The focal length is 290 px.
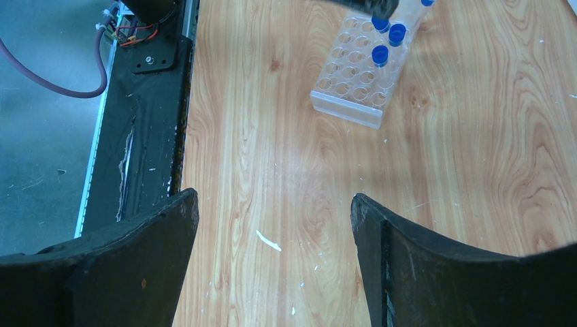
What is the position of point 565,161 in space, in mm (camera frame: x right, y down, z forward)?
(252, -1, 261)

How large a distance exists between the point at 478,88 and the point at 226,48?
300 millimetres

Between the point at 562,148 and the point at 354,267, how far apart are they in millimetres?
218

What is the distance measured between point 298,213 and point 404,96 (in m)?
0.17

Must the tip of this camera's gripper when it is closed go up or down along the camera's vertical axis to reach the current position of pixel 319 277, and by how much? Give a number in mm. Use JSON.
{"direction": "down", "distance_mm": 95}

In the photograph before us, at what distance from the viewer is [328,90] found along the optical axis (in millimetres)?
298

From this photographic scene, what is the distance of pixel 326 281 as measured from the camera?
28.3cm

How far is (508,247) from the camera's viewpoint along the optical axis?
0.834 ft

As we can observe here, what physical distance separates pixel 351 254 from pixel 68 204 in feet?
1.19

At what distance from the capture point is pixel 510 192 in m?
0.27

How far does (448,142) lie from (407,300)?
0.25m

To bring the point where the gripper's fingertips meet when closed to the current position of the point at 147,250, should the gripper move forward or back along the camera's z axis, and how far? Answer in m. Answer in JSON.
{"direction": "back", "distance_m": 0.056}

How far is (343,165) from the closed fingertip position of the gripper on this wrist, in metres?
0.17

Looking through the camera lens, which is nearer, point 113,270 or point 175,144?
point 113,270

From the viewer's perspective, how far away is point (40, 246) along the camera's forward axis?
373 millimetres

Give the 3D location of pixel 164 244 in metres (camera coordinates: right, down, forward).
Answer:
(-0.045, 0.031, 0.107)

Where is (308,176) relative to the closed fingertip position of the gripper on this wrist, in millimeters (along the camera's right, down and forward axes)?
(31, -2, 165)

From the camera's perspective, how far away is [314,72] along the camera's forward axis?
0.34 meters

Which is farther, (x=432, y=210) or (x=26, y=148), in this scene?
(x=26, y=148)

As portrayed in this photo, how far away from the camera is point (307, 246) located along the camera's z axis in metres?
0.30

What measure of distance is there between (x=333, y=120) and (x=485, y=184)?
0.522 ft

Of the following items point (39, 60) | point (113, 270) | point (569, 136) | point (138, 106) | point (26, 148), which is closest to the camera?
point (113, 270)

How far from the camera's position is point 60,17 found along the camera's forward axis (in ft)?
1.59

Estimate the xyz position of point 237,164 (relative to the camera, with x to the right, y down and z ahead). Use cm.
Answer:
(-5.6, 0.3, 33.9)

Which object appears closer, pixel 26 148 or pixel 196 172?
pixel 196 172

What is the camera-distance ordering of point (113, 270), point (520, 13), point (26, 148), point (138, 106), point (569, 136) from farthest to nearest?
point (26, 148) > point (138, 106) > point (520, 13) > point (569, 136) > point (113, 270)

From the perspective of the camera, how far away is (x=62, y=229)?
37.1cm
